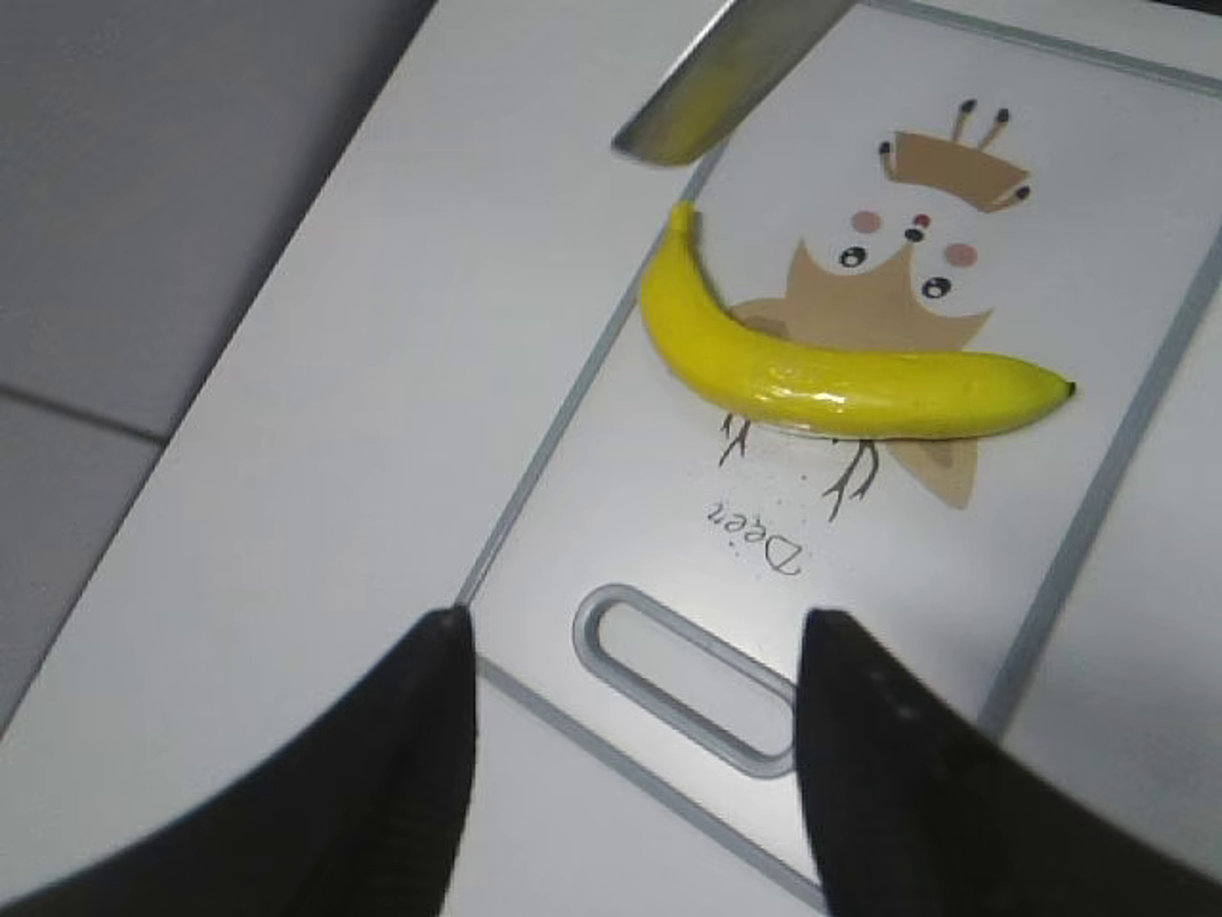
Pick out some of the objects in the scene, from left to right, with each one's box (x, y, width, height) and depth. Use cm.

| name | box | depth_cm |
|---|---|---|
| white deer board | [474, 8, 748, 871] | 42.0 |
| yellow banana | [640, 201, 435, 238] | 38.6 |

